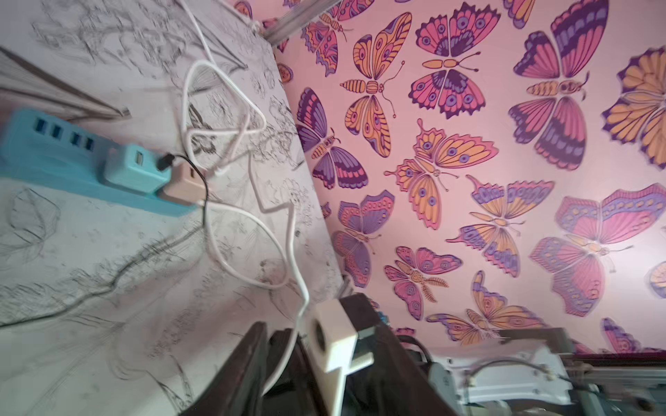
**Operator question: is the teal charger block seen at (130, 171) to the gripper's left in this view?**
Yep

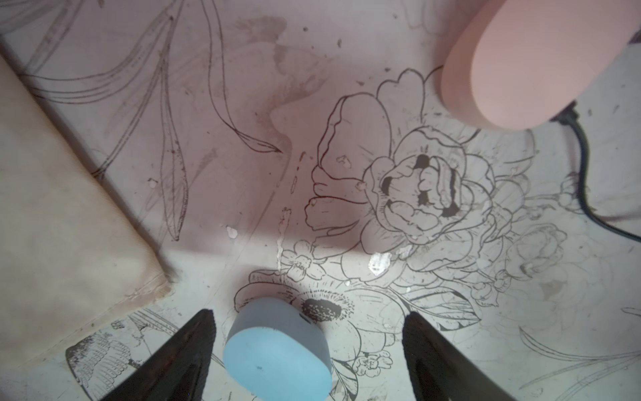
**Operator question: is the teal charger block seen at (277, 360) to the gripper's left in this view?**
Yep

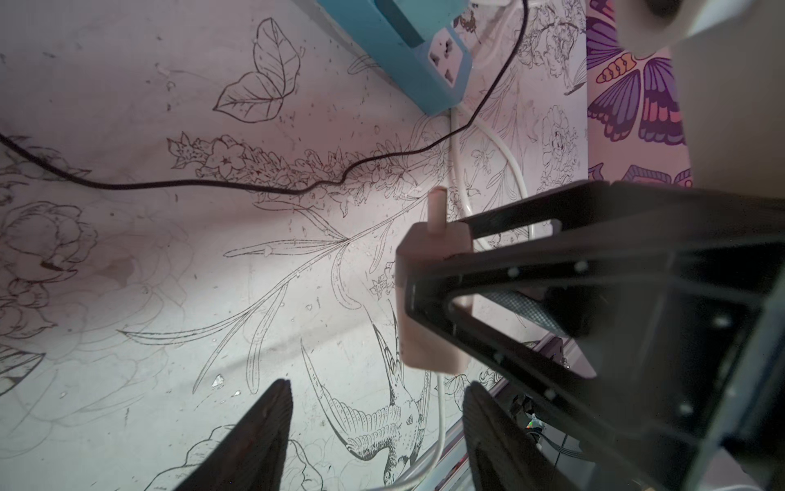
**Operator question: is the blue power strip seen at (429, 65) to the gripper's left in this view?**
Nope

